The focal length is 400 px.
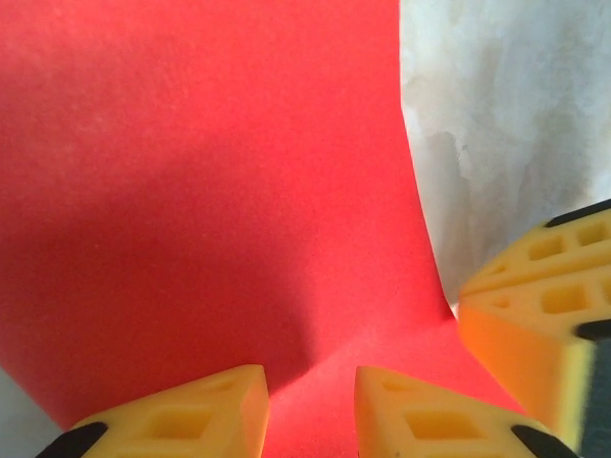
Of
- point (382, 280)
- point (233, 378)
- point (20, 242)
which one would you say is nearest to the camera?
point (20, 242)

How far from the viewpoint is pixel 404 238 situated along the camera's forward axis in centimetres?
11.0

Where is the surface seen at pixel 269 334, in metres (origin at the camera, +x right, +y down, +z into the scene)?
(-0.008, 0.024, 0.090)

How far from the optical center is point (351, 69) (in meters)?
0.089

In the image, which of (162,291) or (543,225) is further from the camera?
(543,225)

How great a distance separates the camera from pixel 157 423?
0.068 m

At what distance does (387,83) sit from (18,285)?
0.084 meters

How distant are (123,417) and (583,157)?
18.6cm

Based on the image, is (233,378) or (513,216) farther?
(513,216)

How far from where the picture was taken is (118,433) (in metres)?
0.060

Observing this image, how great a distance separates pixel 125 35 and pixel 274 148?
0.032m

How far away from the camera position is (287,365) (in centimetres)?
9.5

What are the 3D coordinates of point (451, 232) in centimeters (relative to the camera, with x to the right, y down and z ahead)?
(4.5, 0.1, 12.2)

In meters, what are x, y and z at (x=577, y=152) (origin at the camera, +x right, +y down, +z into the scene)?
(0.109, -0.031, 0.160)

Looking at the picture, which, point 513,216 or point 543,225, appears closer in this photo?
point 543,225

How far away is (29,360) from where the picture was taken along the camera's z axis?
64mm

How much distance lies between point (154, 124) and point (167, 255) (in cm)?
2.3

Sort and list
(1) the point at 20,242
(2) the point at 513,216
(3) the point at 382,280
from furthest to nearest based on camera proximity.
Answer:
(2) the point at 513,216 → (3) the point at 382,280 → (1) the point at 20,242

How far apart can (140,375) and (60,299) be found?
21 mm

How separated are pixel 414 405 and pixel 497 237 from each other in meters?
0.088

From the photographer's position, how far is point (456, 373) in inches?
5.55

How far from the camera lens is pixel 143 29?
0.064 metres

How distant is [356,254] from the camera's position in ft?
0.329
